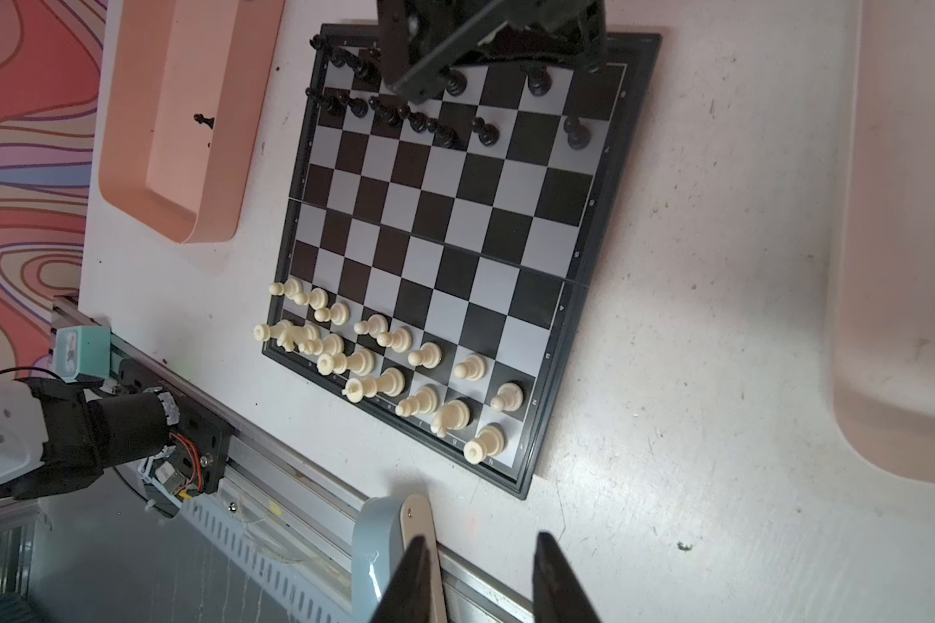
If this image were projected onto a thin translucent screen, which side of the black chessman at column 327, row 102 would the black pawn at column 487, row 132 seem to be on, right or left, to someone standing beside the projector?
a) left
b) right

b

If I push the black chessman at column 327, row 102 from its left side, will it move away from the centre or toward the centre of the photo?
a) away from the centre
b) toward the centre

b

